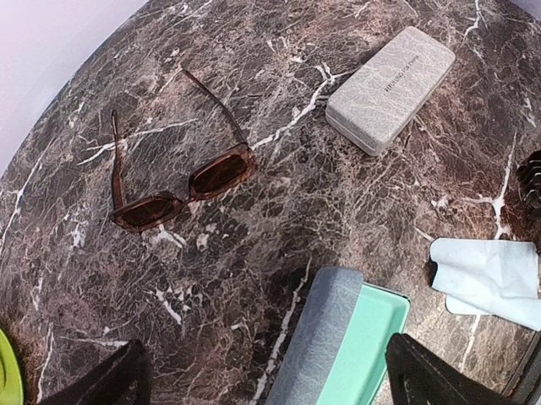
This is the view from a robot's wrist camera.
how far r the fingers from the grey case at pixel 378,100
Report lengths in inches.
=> Around 8.9 inches
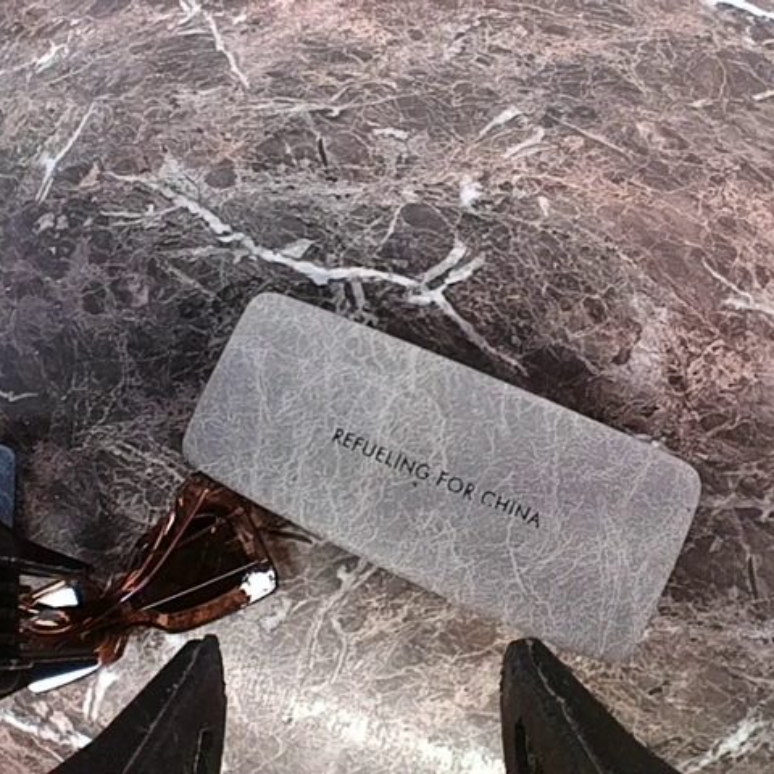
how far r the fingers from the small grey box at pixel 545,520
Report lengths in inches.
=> Around 3.1 inches
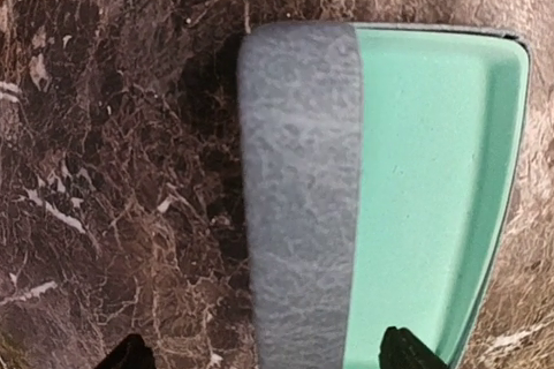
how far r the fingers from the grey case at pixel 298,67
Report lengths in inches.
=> Around 3.0 inches
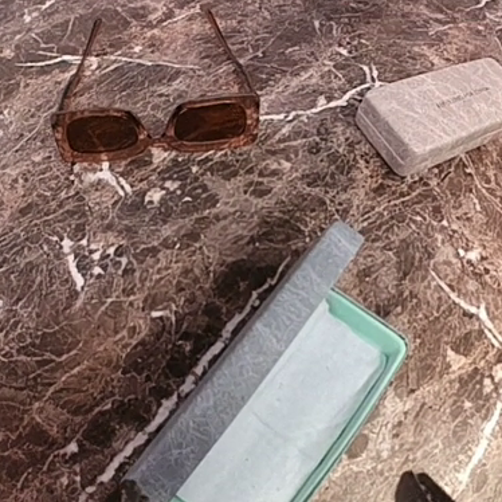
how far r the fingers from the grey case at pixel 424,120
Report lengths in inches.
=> Around 11.4 inches
